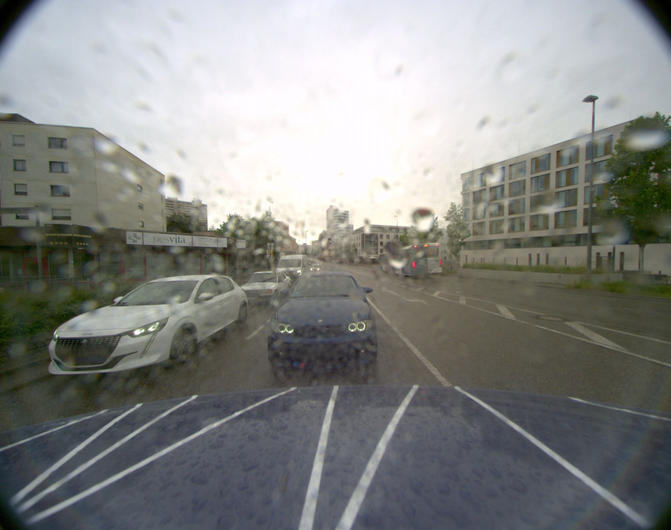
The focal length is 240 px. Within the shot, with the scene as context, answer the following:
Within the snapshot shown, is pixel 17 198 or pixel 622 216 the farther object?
pixel 17 198

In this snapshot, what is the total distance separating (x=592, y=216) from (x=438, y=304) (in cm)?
1100

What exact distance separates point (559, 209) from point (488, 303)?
140 feet

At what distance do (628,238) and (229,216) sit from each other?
49013mm

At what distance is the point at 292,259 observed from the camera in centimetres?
1855

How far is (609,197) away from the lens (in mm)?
11827

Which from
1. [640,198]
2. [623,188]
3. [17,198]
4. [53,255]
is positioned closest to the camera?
[640,198]

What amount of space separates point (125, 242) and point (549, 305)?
862 inches

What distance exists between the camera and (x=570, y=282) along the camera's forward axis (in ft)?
43.9

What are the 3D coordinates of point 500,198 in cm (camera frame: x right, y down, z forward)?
(3134, -1322, 4522)

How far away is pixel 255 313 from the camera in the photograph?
910 centimetres

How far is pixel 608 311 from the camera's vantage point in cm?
756

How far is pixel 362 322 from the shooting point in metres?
3.67

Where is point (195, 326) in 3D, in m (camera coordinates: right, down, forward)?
(-2.60, 1.09, 4.34)

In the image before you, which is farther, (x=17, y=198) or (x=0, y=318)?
(x=17, y=198)

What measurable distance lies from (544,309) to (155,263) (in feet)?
72.5

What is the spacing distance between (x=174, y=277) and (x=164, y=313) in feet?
54.9

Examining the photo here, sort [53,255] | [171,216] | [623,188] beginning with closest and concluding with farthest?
1. [623,188]
2. [53,255]
3. [171,216]

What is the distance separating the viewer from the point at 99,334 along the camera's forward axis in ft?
11.0

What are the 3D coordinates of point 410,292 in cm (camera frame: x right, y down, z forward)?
(403, 135, 1287)

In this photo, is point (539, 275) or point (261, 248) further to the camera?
point (261, 248)

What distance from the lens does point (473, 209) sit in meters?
49.3

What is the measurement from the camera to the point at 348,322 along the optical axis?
3.59 metres
